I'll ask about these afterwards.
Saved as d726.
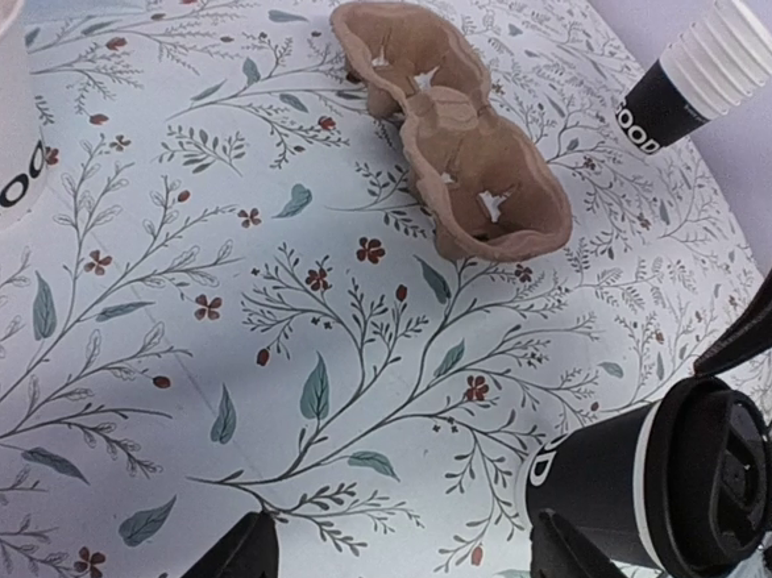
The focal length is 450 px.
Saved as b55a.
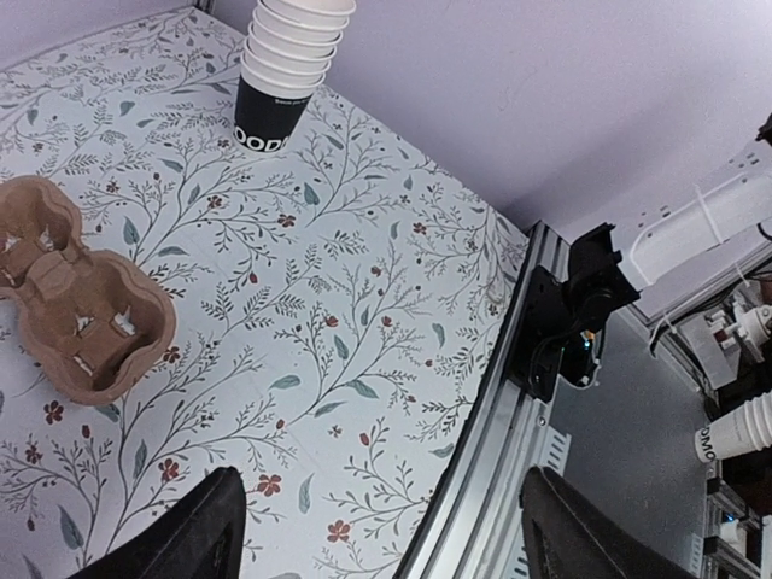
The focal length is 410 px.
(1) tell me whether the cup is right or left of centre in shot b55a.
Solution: left
